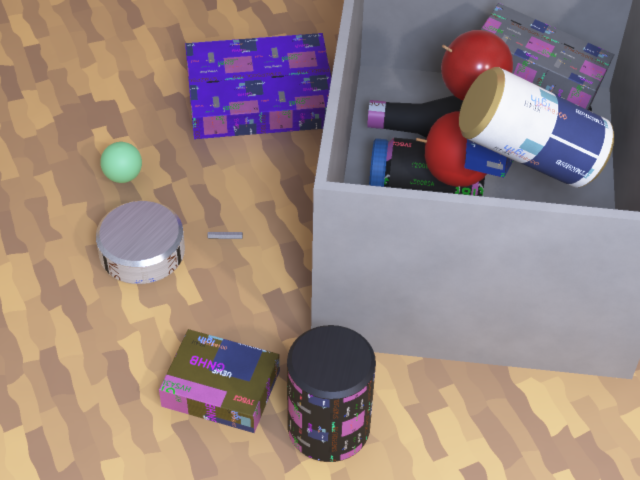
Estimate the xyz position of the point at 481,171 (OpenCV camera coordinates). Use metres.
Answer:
(0.146, -0.062, 1.136)

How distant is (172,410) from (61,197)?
0.29 m

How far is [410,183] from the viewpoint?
4.106 ft

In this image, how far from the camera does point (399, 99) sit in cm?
139.3

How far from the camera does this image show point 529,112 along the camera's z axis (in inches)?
41.23

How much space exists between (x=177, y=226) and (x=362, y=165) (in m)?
0.22

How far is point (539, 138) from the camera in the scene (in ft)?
3.46

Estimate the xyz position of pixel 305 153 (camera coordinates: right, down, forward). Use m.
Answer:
(-0.016, -0.093, 1.342)

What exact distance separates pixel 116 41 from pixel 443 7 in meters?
0.38

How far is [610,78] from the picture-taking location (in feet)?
4.59

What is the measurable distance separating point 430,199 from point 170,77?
0.51 meters

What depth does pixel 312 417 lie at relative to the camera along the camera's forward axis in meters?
1.05

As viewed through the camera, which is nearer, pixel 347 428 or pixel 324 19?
pixel 347 428

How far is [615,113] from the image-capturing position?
4.435ft

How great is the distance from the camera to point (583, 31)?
1353 mm

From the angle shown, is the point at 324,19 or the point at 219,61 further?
the point at 324,19

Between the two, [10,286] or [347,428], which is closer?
[347,428]

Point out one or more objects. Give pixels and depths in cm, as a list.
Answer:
- box (258, 85): 135.9 cm
